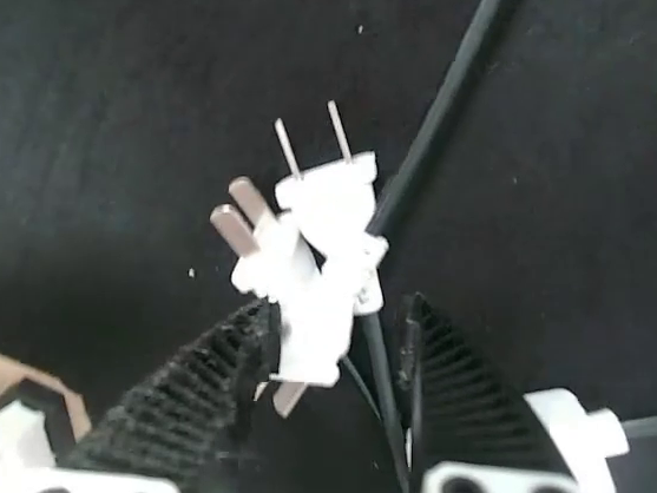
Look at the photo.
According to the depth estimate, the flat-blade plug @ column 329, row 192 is 12.9 centimetres from the camera.
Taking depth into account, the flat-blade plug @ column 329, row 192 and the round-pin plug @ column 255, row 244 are 2.4 centimetres apart.
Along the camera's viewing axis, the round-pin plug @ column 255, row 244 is 13.6 centimetres out.
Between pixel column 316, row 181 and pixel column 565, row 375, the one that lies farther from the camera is pixel column 565, row 375.
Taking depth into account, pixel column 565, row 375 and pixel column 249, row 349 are 9.3 centimetres apart.
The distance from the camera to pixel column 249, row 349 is 11.2 centimetres.
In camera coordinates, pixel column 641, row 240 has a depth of 13.6 centimetres.
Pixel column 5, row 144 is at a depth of 13.8 centimetres.
